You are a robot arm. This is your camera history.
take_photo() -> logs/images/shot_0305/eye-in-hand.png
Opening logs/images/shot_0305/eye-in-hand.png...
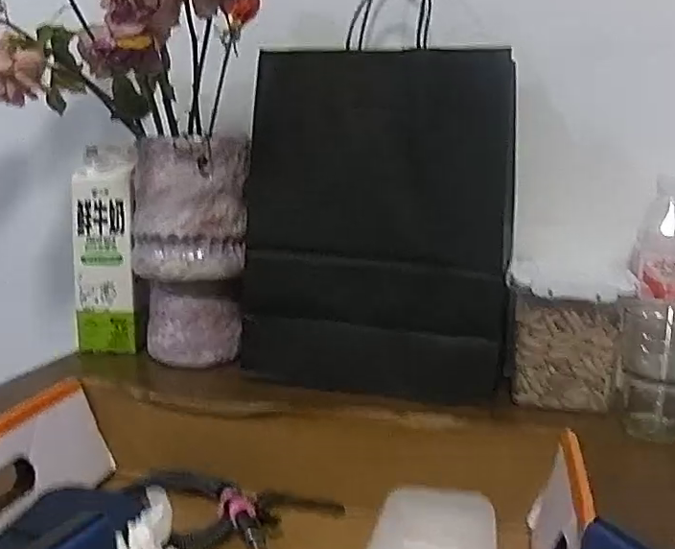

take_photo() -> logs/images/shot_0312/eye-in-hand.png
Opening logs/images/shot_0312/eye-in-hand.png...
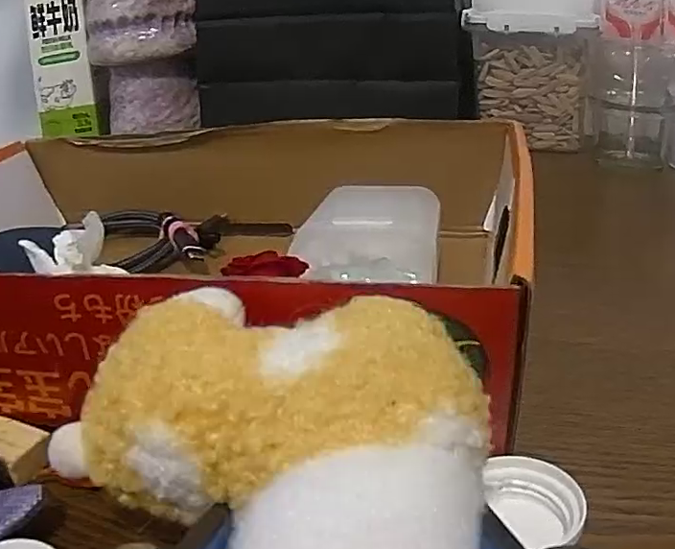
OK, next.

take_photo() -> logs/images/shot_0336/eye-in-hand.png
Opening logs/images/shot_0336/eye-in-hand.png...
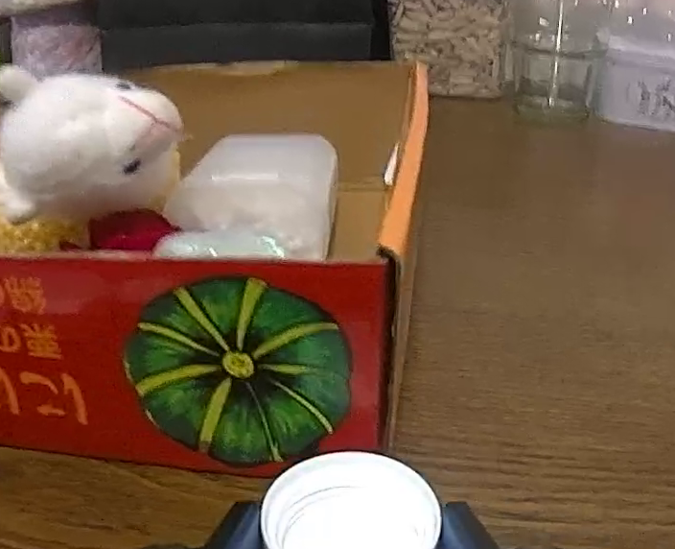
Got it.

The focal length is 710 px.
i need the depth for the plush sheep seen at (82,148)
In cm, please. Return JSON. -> {"result_cm": 22}
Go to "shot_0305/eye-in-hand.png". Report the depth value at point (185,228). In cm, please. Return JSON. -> {"result_cm": 71}
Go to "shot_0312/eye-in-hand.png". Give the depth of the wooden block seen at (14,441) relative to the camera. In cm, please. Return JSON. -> {"result_cm": 24}
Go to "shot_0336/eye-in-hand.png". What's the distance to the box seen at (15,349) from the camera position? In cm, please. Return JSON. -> {"result_cm": 18}
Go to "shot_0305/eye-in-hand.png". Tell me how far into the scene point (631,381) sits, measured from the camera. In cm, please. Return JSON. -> {"result_cm": 60}
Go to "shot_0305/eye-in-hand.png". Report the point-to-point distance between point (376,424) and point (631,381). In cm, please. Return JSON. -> {"result_cm": 30}
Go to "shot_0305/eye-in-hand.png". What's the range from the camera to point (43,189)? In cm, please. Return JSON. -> {"result_cm": 91}
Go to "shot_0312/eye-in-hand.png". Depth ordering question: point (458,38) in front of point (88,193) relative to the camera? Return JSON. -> {"result": false}
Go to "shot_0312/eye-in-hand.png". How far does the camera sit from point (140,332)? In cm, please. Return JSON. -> {"result_cm": 16}
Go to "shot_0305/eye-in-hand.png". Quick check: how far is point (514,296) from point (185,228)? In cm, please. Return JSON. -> {"result_cm": 33}
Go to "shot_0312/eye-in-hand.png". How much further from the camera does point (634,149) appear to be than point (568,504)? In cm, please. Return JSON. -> {"result_cm": 38}
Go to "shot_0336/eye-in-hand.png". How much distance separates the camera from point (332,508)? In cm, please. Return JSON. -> {"result_cm": 12}
